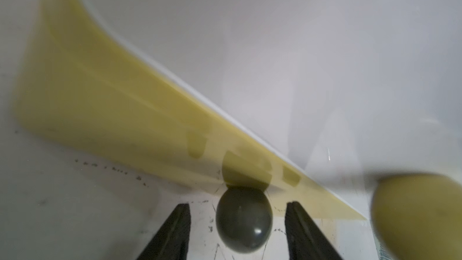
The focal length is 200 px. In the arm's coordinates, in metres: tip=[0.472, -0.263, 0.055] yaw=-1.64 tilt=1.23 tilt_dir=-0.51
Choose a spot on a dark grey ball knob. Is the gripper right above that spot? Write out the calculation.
Dark grey ball knob: pixel (245, 220)
Spot straight below the gripper: (238, 213)
Error right in the image ≈ -0.004 m
Error up in the image ≈ -0.002 m
Image right, in the arm's axes = (cos(yaw), sin(yaw)) = (cos(-1.64), sin(-1.64)) = (-0.069, -0.998)
Image up, in the arm's axes = (-sin(yaw), cos(yaw)) = (0.998, -0.069)
Move = error right × image right + error up × image up = -0.004 × (-0.069, -0.998) + (-0.002) × (0.998, -0.069) = (-0.002, 0.004) m
New position = tip + move = (0.472, -0.263) + (-0.002, 0.004) = (0.470, -0.259) m
Length of the move = √((-0.002)² + 0.004²) = 0.004 m
Lined up (within 0.02 m)? 0.004 < 0.02, so yes
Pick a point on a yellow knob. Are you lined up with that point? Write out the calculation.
Yellow knob: pixel (435, 220)
Spot straight below the gripper: (238, 213)
Error right in the image ≈ -0.008 m (as if seen from straight overhead; perspective puts the point's pixel right of the landing spot)
Error up in the image ≈ -0.005 m
Image right, in the arm's axes = (cos(yaw), sin(yaw)) = (cos(-1.64), sin(-1.64)) = (-0.069, -0.998)
Image up, in the arm's axes = (-sin(yaw), cos(yaw)) = (0.998, -0.069)
Move = error right × image right + error up × image up = -0.008 × (-0.069, -0.998) + (-0.005) × (0.998, -0.069) = (-0.004, 0.008) m
New position = tip + move = (0.472, -0.263) + (-0.004, 0.008) = (0.468, -0.255) m
Length of the move = √((-0.004)² + 0.008²) = 0.009 m
Lined up (within 0.02 m)? 0.009 < 0.02, so yes
